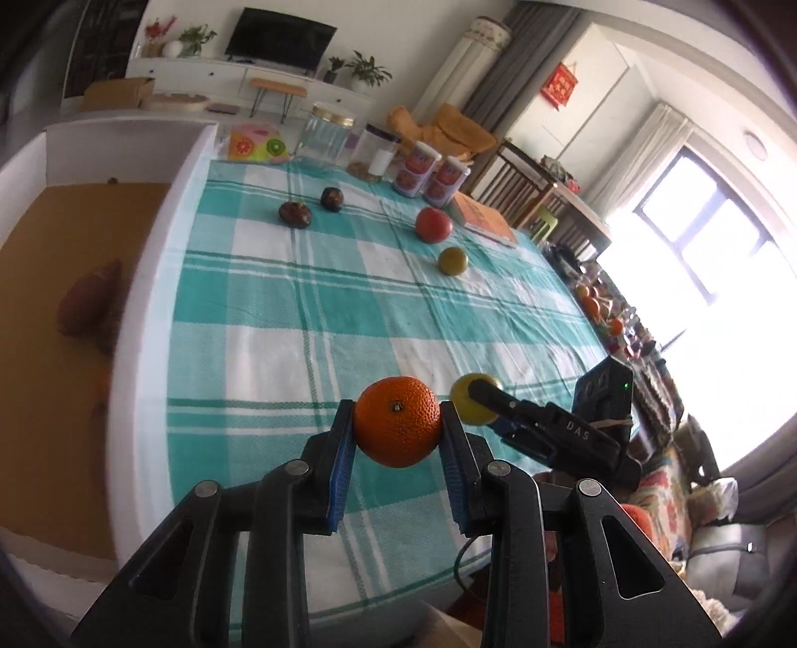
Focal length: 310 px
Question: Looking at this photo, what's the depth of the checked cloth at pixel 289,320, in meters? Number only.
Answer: 0.296

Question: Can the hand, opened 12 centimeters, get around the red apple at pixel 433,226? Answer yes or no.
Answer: yes

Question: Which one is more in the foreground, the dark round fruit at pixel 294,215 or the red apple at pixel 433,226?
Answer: dark round fruit

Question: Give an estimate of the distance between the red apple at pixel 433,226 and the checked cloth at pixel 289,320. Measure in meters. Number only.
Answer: 0.325

